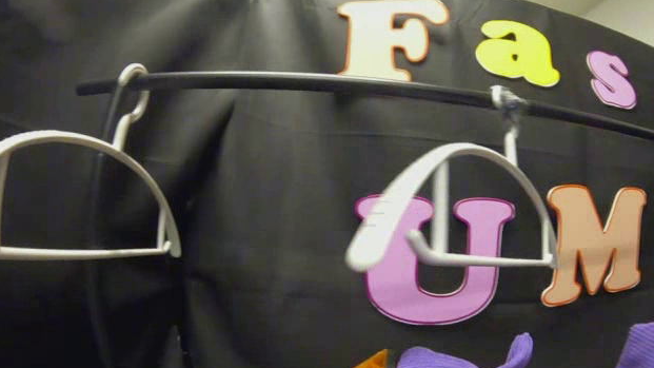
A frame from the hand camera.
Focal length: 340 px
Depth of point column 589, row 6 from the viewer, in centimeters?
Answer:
135.1
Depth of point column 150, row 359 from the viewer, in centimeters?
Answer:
42.1
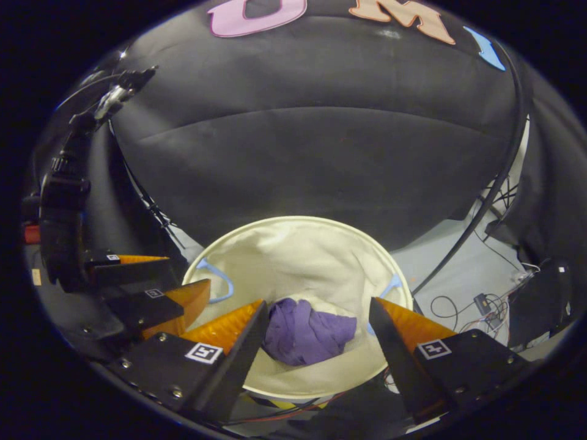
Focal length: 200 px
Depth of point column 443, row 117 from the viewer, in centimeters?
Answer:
33.6
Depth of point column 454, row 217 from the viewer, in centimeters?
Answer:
77.3
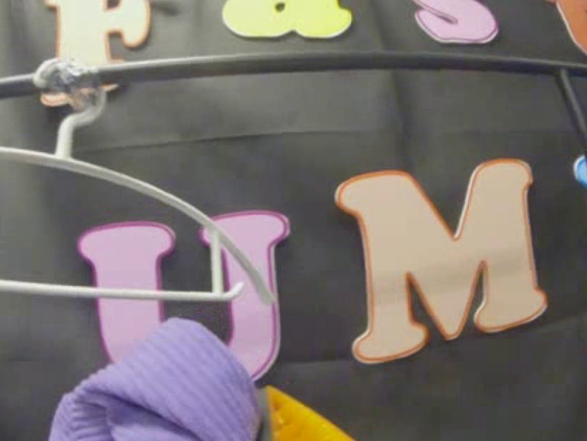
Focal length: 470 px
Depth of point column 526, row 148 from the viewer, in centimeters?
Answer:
71.7
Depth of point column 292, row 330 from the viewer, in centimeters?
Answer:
61.4
